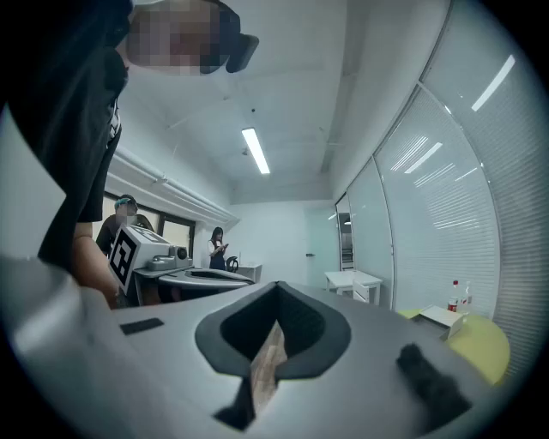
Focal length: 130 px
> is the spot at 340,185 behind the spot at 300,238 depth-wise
no
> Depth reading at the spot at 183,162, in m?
2.17 m
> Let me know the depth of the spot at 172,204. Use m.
2.03 m
